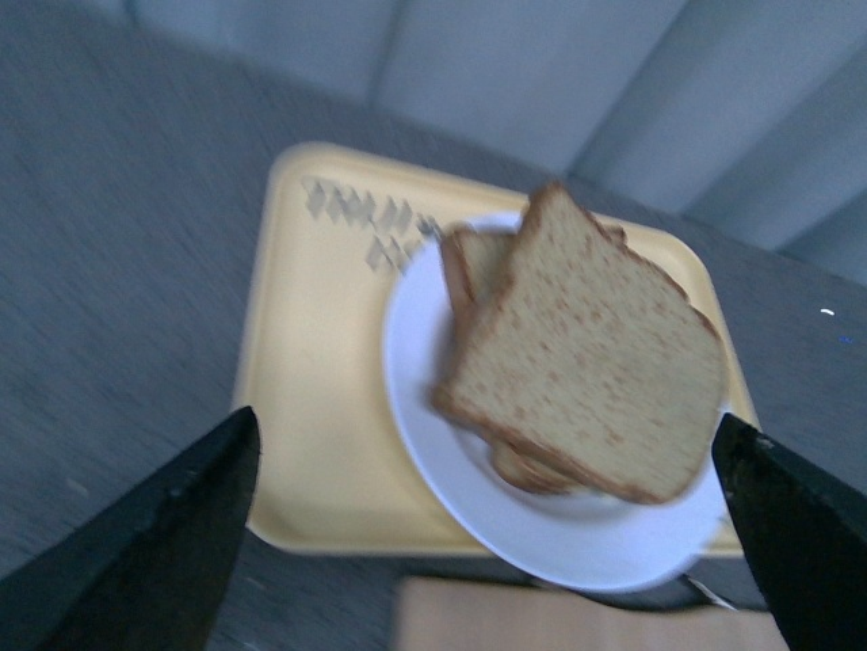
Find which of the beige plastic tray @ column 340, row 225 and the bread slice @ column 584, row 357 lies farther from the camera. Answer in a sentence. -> Between the beige plastic tray @ column 340, row 225 and the bread slice @ column 584, row 357, the more distant from the lens is the beige plastic tray.
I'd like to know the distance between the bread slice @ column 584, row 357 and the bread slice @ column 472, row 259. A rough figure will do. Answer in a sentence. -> The real-world distance between the bread slice @ column 584, row 357 and the bread slice @ column 472, row 259 is approximately 7 cm.
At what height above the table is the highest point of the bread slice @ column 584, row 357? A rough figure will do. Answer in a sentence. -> Measured up from the table, the highest point of the bread slice @ column 584, row 357 is at 9 cm.
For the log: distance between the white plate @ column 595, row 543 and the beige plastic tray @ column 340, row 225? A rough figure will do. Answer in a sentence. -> The beige plastic tray @ column 340, row 225 lies at a distance from the white plate @ column 595, row 543 of about 22 cm.
